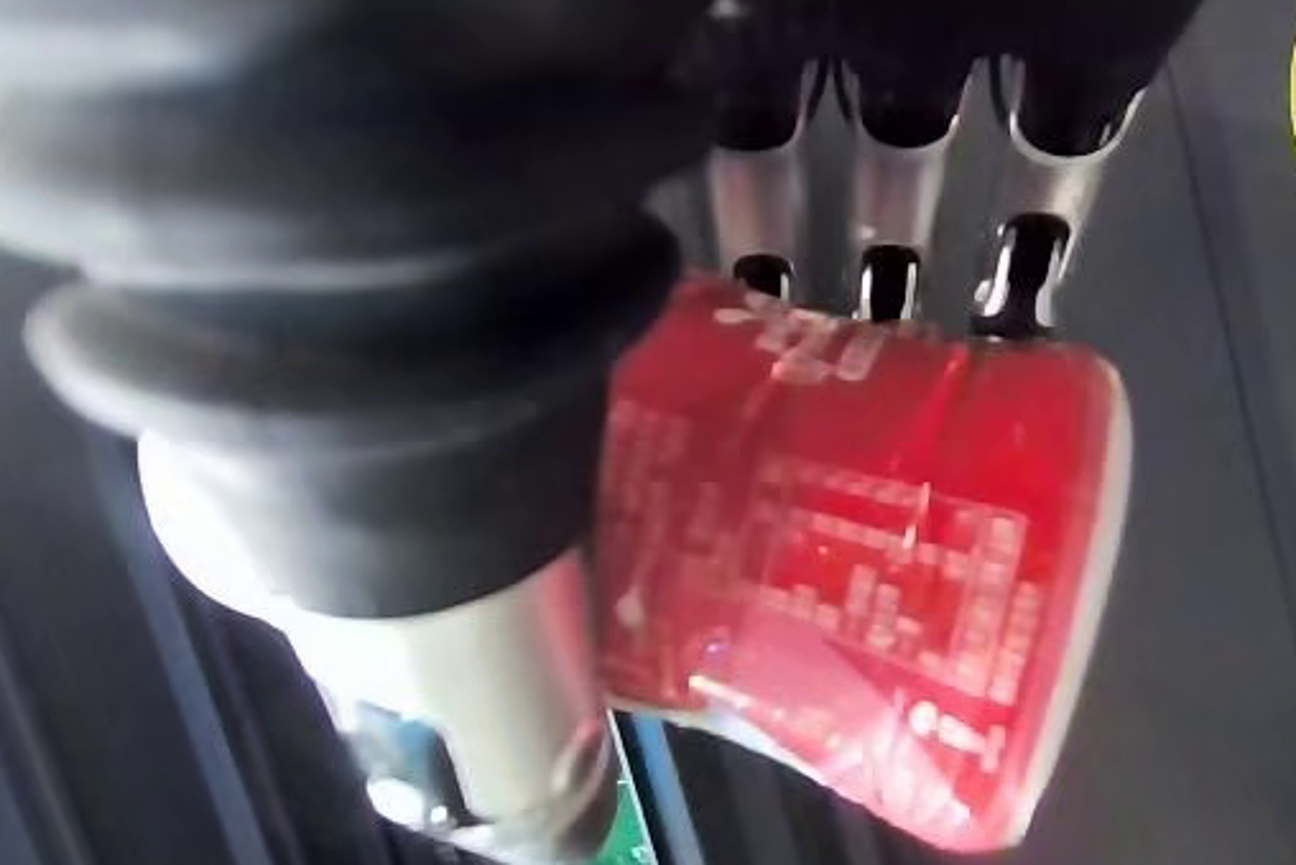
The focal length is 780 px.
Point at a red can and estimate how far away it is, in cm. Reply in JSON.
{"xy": [863, 516], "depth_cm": 9.0}
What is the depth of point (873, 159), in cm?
12.7
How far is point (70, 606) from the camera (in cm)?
46.7
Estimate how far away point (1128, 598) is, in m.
0.463
